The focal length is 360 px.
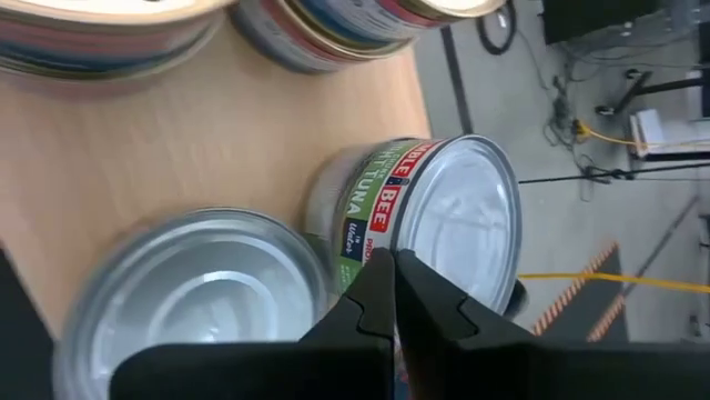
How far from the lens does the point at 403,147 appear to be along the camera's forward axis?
0.14 meters

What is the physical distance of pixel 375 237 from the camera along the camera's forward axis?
119mm

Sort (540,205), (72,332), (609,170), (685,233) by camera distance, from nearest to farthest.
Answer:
(72,332)
(540,205)
(609,170)
(685,233)

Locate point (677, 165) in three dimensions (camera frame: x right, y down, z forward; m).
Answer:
(2.321, -0.272, 2.634)

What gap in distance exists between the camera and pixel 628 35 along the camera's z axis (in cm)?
180.6

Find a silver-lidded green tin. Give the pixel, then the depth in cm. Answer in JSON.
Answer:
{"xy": [427, 217], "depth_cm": 12.4}

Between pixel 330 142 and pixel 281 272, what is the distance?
7.4cm

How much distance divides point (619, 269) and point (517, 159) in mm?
1595

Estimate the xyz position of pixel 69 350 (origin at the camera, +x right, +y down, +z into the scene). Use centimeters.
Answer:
(-8.0, 4.1, 9.8)

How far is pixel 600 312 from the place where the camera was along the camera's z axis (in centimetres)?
248.8

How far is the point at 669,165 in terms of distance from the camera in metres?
2.61

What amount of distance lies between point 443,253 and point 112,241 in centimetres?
11.9

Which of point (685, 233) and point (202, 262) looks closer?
point (202, 262)

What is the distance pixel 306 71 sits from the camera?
16.5 cm

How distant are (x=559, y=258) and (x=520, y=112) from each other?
901mm

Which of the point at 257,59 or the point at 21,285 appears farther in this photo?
the point at 257,59

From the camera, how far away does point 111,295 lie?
0.10 metres

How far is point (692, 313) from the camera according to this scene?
3.94m
